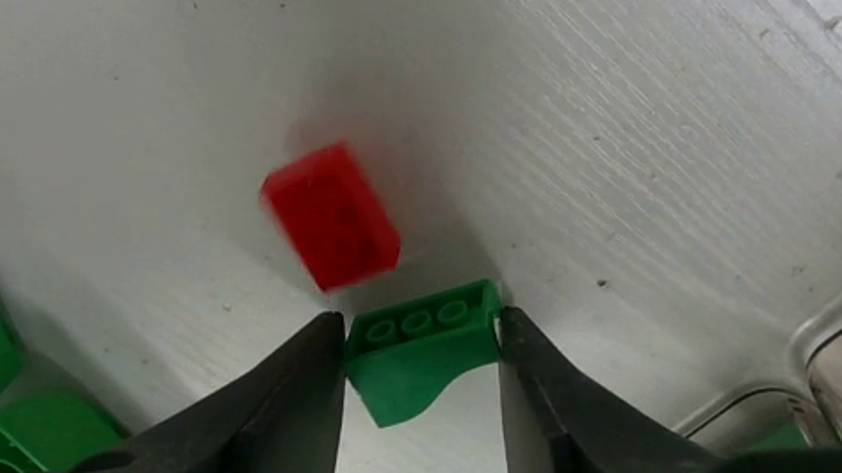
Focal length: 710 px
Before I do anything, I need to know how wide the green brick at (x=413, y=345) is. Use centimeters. 1.9
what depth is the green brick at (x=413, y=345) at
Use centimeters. 13.7
